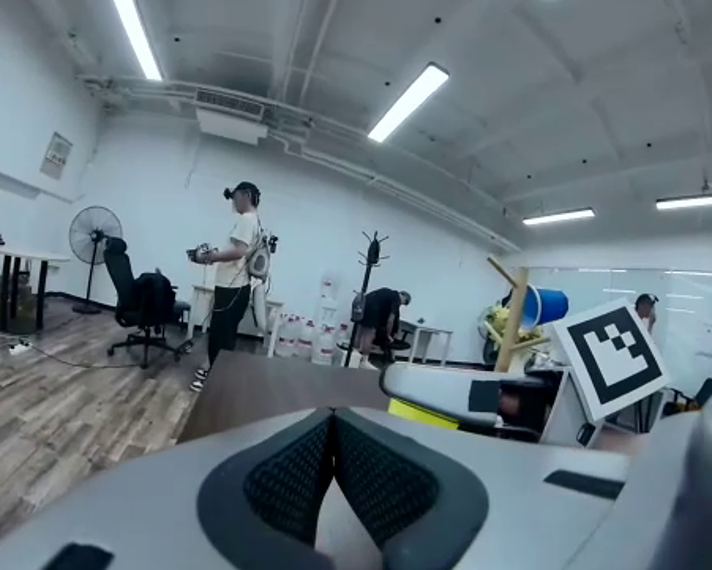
Input: Say the depth of the surface at (316, 335). Use cm. Roughly is fine.
Output: The camera sees the surface at (316, 335) at a depth of 299cm.
Input: Which object lies further away from the lens, the surface at (146, 247) or the surface at (502, 255)?
Output: Between the surface at (146, 247) and the surface at (502, 255), the greater distance from the camera belongs to the surface at (502, 255).
Input: Camera-to-surface at (136, 375) range (cm)? Roughly is fine.
Output: By my estimate, the surface at (136, 375) is 134cm from the camera.
